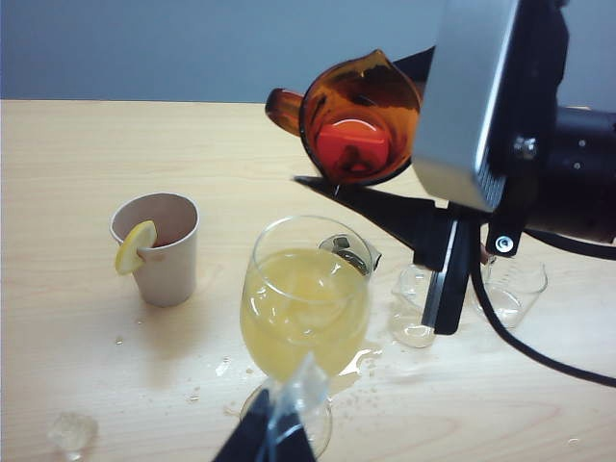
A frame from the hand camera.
Viewed through the wrist-mounted camera, the brushed silver-grey plate seen at column 471, row 97 is displaced vertically from the gripper's boresight by 53 mm up.
The sideways correction needed to align the end effector with the bright screw seen at column 503, row 244 is 95 mm to the right.
From where the picture was taken, the brushed silver-grey plate seen at column 471, row 97 is about 121 mm away.
The gripper's remaining advance to be level with the bright screw seen at column 503, row 244 is 111 mm.
The off-center distance of the brushed silver-grey plate seen at column 471, row 97 from the gripper centerline is 51 mm to the right.
